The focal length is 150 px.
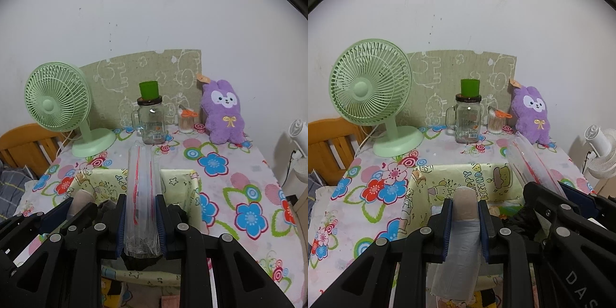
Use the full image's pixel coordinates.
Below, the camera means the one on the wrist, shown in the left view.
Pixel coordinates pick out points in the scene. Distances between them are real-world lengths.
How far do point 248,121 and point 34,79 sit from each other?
0.758m

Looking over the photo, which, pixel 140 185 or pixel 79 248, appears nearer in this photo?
pixel 79 248

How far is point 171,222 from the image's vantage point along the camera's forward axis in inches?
3.20

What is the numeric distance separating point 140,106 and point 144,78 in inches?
5.90

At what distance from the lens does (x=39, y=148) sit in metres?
0.659

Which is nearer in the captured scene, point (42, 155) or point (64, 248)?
point (64, 248)

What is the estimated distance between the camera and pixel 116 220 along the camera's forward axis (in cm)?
8.1

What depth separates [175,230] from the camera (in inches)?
2.94

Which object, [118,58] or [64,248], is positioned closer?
[64,248]

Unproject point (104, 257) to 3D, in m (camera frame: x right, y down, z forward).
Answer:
(-0.025, 0.054, 0.059)

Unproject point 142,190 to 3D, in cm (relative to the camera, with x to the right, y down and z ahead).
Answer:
(-0.9, 2.8, 10.9)

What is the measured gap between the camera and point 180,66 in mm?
428

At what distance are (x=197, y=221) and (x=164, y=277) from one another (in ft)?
0.234

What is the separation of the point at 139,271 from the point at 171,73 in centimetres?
52.3

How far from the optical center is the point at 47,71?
0.243 meters

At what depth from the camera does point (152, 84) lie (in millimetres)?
358

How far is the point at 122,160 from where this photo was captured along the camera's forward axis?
407 mm
